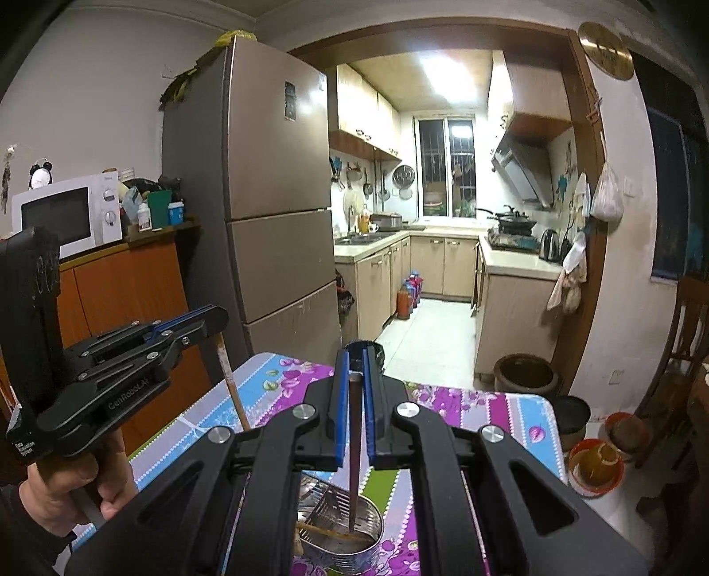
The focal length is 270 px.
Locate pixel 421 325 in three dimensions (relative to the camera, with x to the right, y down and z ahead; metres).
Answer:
(0.619, 0.310, 2.505)

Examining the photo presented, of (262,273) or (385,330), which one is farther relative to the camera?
(385,330)

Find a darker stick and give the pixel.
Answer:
[354, 447]

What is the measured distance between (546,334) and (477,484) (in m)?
1.690

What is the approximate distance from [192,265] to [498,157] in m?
2.652

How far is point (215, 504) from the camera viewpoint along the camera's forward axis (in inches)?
1.72

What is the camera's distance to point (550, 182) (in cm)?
151.0

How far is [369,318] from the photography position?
205.3 centimetres

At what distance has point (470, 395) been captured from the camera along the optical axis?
0.528 m

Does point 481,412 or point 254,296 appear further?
point 254,296

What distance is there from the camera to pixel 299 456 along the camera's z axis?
6.4 cm

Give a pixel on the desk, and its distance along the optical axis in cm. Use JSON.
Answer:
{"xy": [487, 412], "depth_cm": 47.3}

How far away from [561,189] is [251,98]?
1.831 meters

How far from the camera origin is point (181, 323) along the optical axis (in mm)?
147

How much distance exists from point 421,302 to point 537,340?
1733mm

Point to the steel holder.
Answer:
(350, 531)

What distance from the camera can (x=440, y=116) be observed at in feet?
9.045

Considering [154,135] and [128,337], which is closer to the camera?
[128,337]

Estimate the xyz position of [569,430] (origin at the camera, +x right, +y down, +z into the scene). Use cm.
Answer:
(102.2, 66.1, 87.2)

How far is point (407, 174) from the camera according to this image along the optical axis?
3.121 metres
